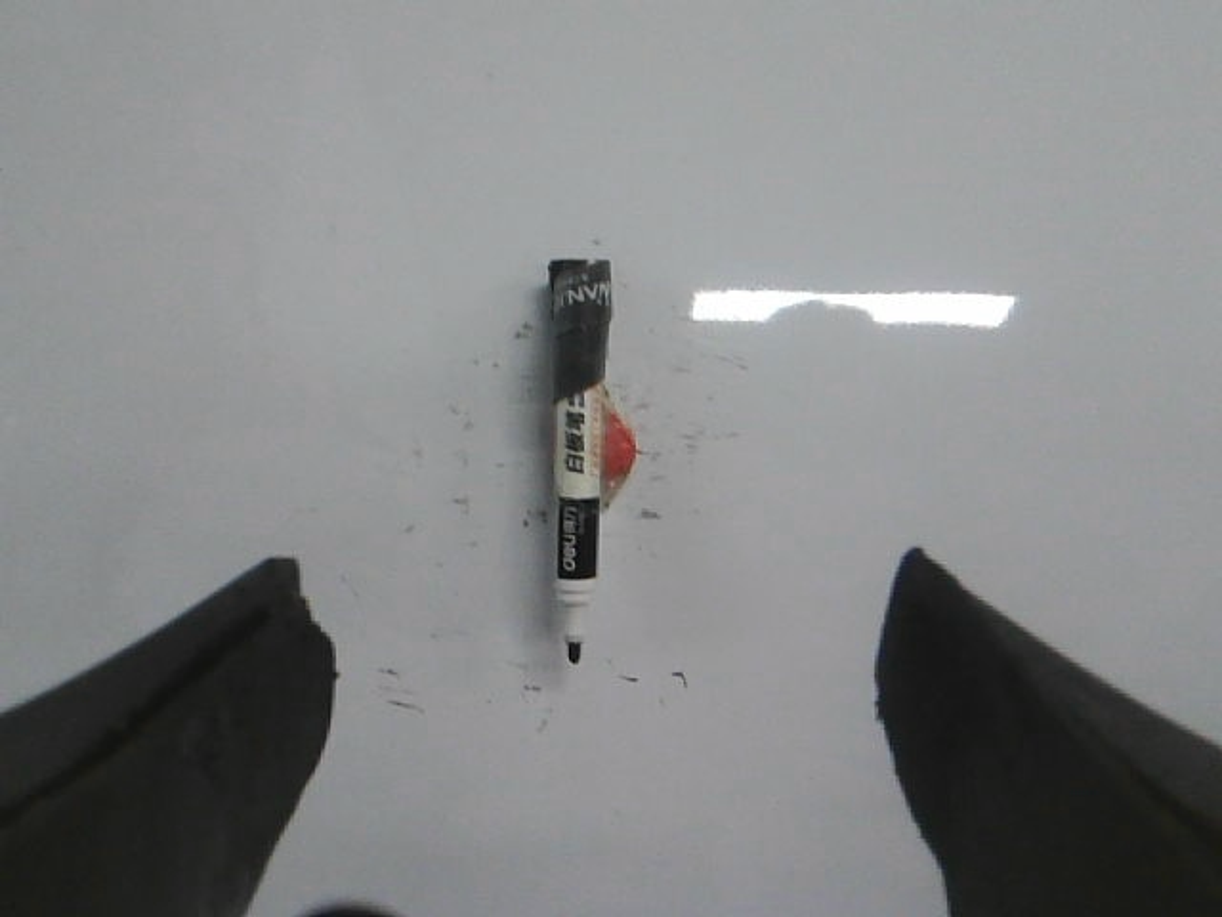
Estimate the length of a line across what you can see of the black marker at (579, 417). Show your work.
Real size ≈ 13.5 cm
Edge pixels: (579, 260), (579, 658)
Apparent size = 658 − 260 = 398 px
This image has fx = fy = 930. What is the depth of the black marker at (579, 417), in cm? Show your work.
Depth = focal length × real size / apparent size = 930 × 13.5 / 398 = 31.5 cm
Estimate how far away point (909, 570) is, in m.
0.108
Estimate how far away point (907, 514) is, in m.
0.342
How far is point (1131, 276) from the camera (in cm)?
33.7
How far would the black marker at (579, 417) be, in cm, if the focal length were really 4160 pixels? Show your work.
Depth = focal length × real size / apparent size = 4160 × 13.5 / 398 = 141.1 cm
